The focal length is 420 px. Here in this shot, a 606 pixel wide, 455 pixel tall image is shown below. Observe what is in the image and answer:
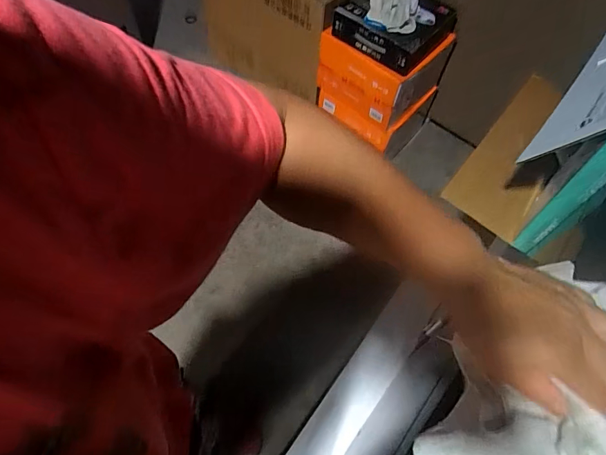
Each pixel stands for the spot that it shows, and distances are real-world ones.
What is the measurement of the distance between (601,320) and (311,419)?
1015 millimetres

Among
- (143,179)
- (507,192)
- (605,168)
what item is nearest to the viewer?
(143,179)

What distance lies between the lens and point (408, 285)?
134.3 cm

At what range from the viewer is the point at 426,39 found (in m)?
1.39

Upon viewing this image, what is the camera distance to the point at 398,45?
133.5cm

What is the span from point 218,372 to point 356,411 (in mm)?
436

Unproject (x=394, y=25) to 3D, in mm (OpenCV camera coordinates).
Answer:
(305, -675, 1389)

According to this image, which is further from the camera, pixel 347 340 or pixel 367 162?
pixel 347 340

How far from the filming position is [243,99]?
0.845ft

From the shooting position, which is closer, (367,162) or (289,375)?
(367,162)

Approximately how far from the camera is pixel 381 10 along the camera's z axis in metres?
1.38

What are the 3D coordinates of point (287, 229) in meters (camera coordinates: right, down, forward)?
(-0.051, 0.006, 1.415)

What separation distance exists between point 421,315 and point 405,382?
0.20m

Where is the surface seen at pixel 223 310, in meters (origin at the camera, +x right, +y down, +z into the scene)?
(-0.256, 0.266, 1.372)

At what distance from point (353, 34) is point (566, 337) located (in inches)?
52.78

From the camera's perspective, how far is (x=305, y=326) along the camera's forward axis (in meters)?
1.33

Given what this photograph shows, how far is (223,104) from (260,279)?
117.6cm

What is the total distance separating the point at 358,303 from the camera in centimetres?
131.9

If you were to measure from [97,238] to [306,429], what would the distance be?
3.770ft

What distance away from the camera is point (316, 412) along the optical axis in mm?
1190

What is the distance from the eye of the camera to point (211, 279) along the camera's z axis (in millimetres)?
1372

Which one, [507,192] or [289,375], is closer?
[507,192]

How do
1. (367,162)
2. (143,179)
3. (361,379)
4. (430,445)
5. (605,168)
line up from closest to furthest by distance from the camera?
(143,179) → (367,162) → (430,445) → (605,168) → (361,379)
